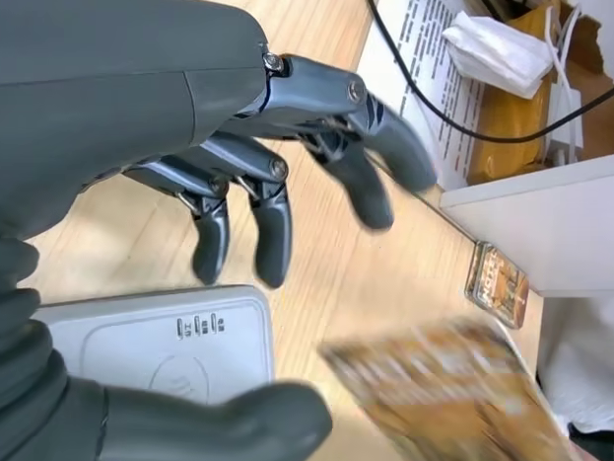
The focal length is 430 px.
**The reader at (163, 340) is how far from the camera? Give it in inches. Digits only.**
7.0

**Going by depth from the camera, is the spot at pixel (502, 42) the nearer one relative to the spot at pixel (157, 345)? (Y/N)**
N

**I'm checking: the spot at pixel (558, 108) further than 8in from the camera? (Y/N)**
Y

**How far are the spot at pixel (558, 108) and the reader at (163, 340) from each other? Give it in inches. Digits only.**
14.4

